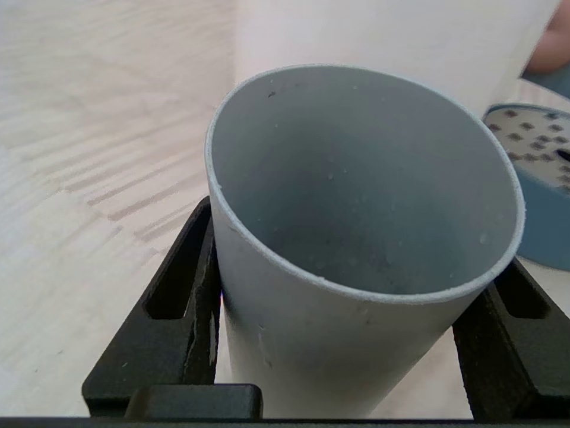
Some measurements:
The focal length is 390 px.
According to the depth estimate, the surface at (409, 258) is 145 mm from the camera.
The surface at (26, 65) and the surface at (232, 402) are 443 mm apart.
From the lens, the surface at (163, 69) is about 406 mm away.
